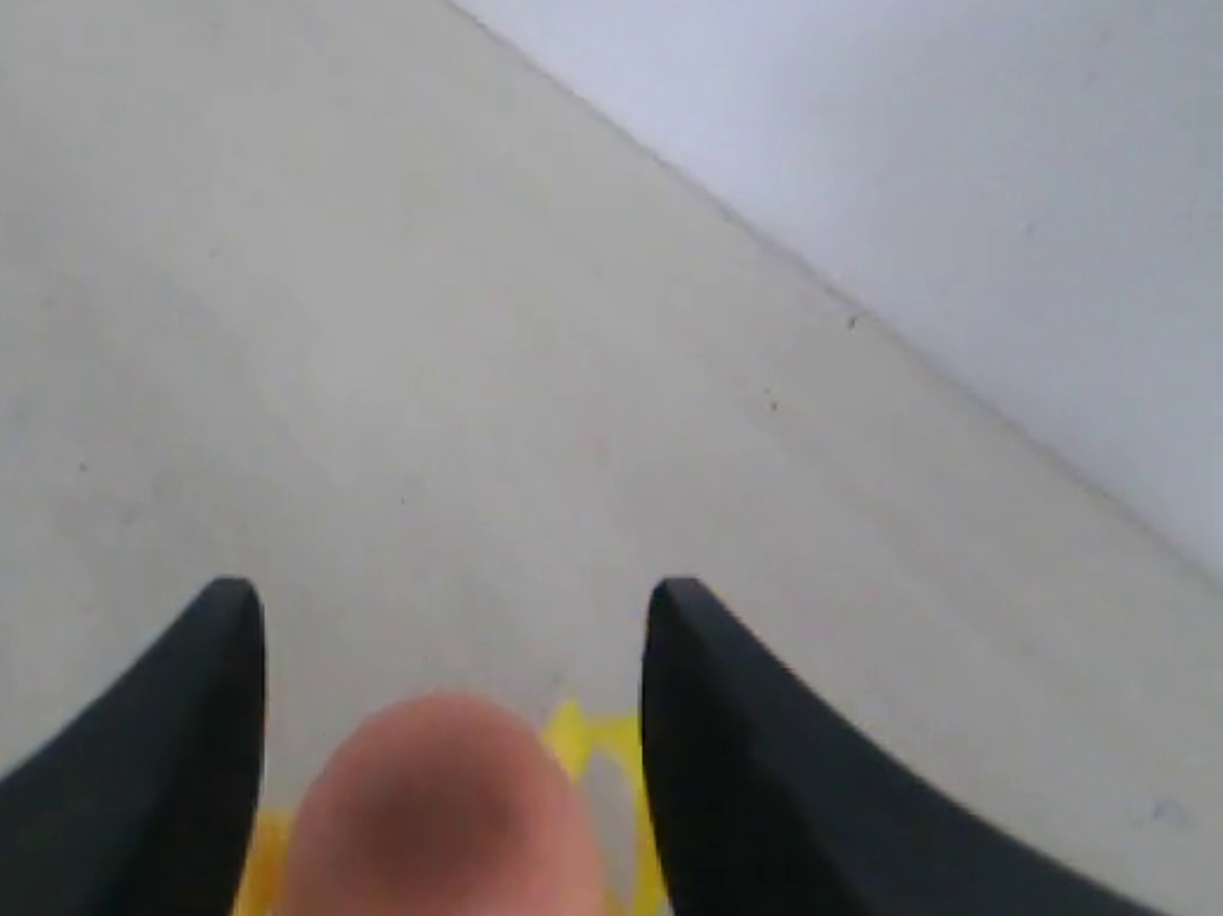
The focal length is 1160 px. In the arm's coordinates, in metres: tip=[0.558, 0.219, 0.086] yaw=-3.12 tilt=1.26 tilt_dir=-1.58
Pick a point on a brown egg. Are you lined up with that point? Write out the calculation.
Brown egg: pixel (442, 846)
Going straight down, the gripper lands at: (447, 787)
Offset right in the image ≈ 0.000 m
Offset up in the image ≈ -0.006 m
Image right, in the arm's axes = (cos(yaw), sin(yaw)) = (cos(-3.12), sin(-3.12)) = (-1.000, -0.022)
Image up, in the arm's axes = (-sin(yaw), cos(yaw)) = (0.022, -1.000)
Move = offset right × image right + offset up × image up = 0.000 × (-1.000, -0.022) + (-0.006) × (0.022, -1.000) = (0.000, 0.006) m
Goal = tip + move = (0.558, 0.219) + (0.000, 0.006) = (0.558, 0.225) m
Distance to move = √(0.000² + 0.006²) = 0.006 m
Lined up (within 0.02 m)? 0.006 < 0.02, so yes
